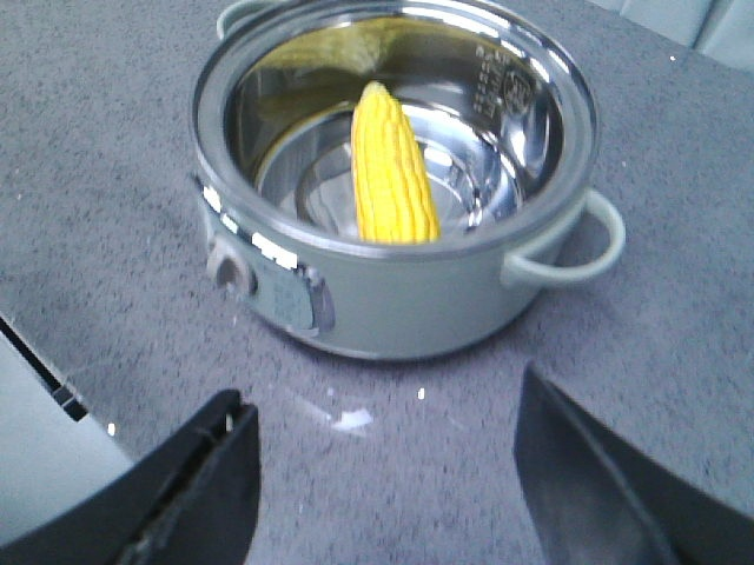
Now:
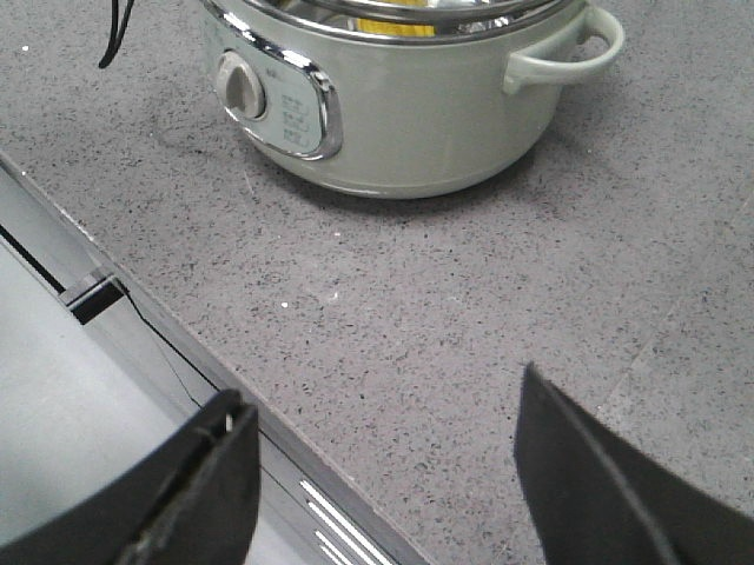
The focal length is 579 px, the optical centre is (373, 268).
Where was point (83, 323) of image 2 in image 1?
[77, 418]
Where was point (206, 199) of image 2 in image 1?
[198, 350]
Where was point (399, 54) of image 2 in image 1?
[391, 267]
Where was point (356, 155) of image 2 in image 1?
[349, 332]
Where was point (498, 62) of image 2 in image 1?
[494, 265]
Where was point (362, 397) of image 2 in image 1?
out of view
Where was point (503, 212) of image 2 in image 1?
[501, 365]
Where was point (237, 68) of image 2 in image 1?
[227, 255]
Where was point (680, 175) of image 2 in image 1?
[682, 322]
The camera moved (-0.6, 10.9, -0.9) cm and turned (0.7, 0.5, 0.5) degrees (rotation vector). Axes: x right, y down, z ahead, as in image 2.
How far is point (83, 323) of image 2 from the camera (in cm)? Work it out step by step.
Same point in image 1: (77, 418)
Lens distortion: small
Without the rotation = (77, 418) rotated by (-0.7, -0.5, -0.5) degrees = (71, 429)
Disparity in y = 429 − 323 = 106 px
Pixels from centre = 429 − 268 = 161 px
Depth = (focal length × move down − pixels from centre × move ahead) ÷ disparity = (579 × 10.9 − 161 × (-0.9)) ÷ 106 = (6311.1 − (-144.9)) ÷ 106 = 6456 ÷ 106 = 60.9 cm
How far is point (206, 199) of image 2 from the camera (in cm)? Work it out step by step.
Same point in image 1: (198, 350)
Lens distortion: small
Without the rotation = (198, 350) rotated by (-0.7, -0.5, -0.5) degrees = (193, 359)
Disparity in y = 359 − 199 = 160 px
Pixels from centre = 359 − 268 = 91 px
Depth = (focal length × move down − pixels from centre × move ahead) ÷ disparity = (579 × 10.9 − 91 × (-0.9)) ÷ 160 = (6311.1 − (-81.9)) ÷ 160 = 6393 ÷ 160 = 40.0 cm
